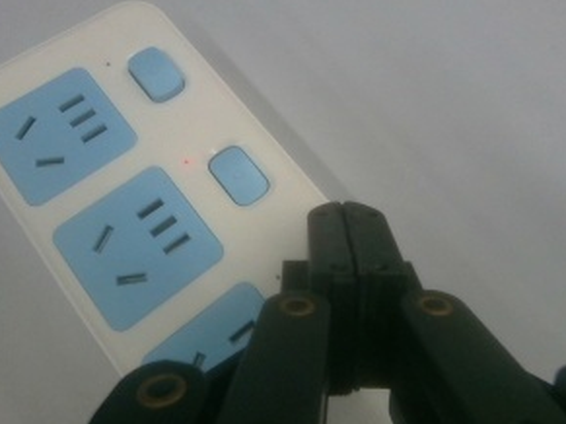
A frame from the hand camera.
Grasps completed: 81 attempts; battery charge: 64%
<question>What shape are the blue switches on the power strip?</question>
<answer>They are rectangles with rounded corners.</answer>
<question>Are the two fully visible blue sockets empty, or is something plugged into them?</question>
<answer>They are empty, with nothing plugged in.</answer>
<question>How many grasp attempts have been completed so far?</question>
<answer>So far, 81 grasp attempts have been completed.</answer>
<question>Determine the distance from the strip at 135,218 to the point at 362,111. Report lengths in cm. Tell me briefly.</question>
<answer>About 9 centimeters.</answer>
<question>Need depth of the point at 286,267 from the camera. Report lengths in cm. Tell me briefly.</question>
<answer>Approximately 10 centimeters.</answer>
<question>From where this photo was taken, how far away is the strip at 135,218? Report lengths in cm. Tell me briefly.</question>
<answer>About 12 centimeters from the camera.</answer>
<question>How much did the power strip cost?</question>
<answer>The photo can't tell that.</answer>
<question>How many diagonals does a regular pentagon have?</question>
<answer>A regular pentagon has five diagonals.</answer>
